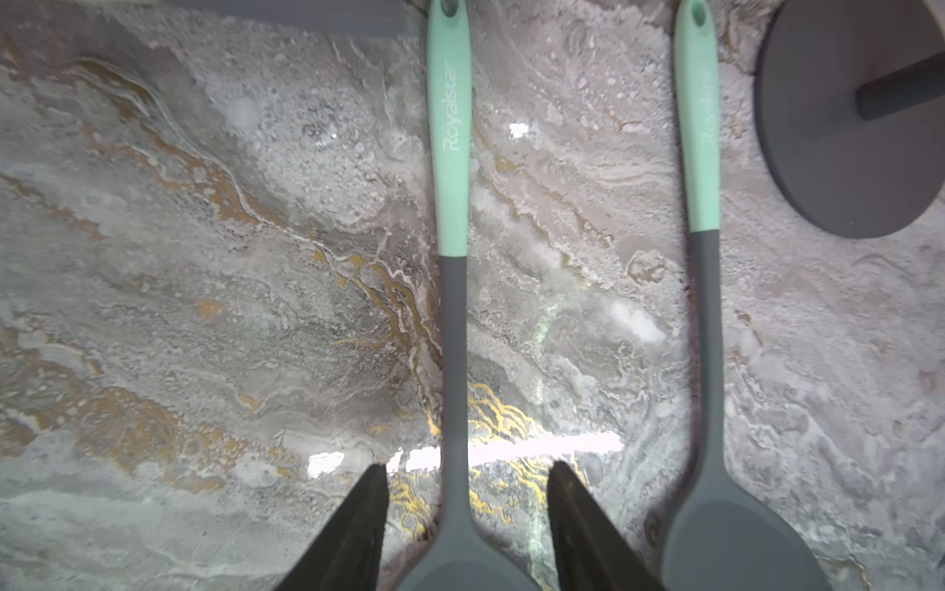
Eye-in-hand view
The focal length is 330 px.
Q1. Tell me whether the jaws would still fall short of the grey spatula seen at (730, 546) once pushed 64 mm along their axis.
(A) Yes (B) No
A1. B

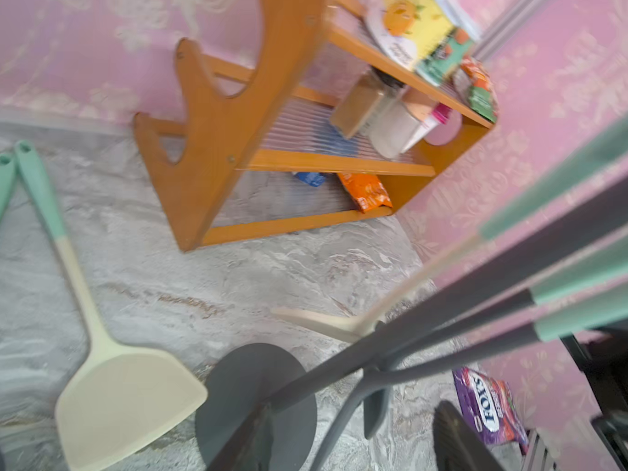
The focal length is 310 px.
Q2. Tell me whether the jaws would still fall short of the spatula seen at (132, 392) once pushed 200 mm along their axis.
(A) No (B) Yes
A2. A

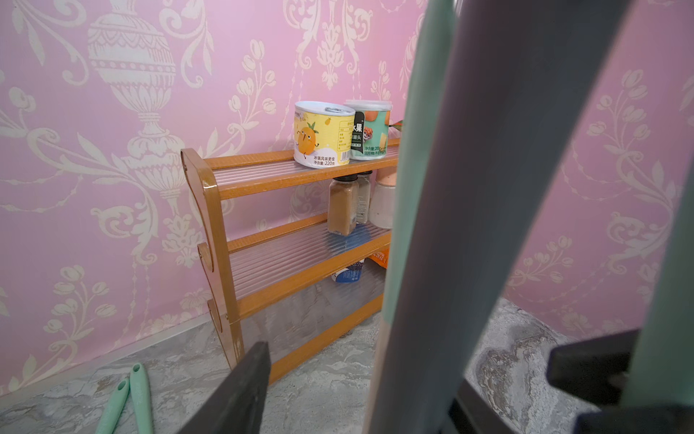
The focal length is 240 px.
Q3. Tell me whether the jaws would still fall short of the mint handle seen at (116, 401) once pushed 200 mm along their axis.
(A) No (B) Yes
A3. A

